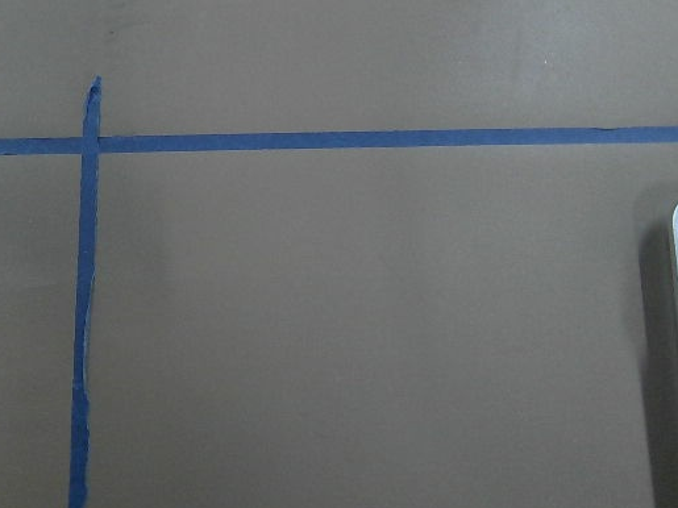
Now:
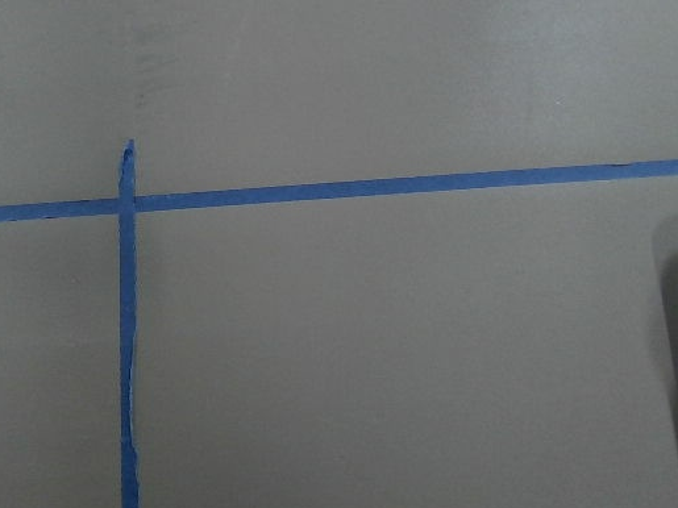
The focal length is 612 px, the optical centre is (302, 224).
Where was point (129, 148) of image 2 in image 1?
[95, 85]
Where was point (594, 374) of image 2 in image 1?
[564, 341]
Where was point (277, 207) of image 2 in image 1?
[247, 155]
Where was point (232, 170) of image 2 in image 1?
[202, 114]
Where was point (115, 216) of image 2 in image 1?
[77, 156]
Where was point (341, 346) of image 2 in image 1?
[306, 301]
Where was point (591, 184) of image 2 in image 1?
[574, 148]
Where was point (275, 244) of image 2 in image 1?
[244, 193]
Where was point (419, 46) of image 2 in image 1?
out of view
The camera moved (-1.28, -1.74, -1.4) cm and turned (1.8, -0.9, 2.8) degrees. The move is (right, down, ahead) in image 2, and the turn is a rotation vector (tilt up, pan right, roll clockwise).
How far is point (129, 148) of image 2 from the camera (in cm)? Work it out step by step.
In image 1: (95, 85)
Lens distortion: small
Without the rotation = (95, 85) rotated by (-1.8, 0.9, -2.8) degrees = (101, 116)
Shift in y = 116 - 148 = -32 px
Pixels from centre = 116 - 224 = -108 px
Depth = (focal length * move down - pixels from centre * move ahead) / shift = (612 * (-1.74) - (-108) * (-1.4)) / (-32) = (-1064.88 - 151.2) / (-32) = -1216.08 / (-32) = 38.0 cm
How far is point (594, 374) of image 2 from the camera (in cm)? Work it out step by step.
In image 1: (564, 341)
Lens distortion: small
Without the rotation = (564, 341) rotated by (-1.8, 0.9, -2.8) degrees = (583, 349)
Shift in y = 349 - 374 = -25 px
Pixels from centre = 349 - 224 = 125 px
Depth = (focal length * move down - pixels from centre * move ahead) / shift = (612 * (-1.74) - 125 * (-1.4)) / (-25) = (-1064.88 - (-175)) / (-25) = -889.88 / (-25) = 35.6 cm
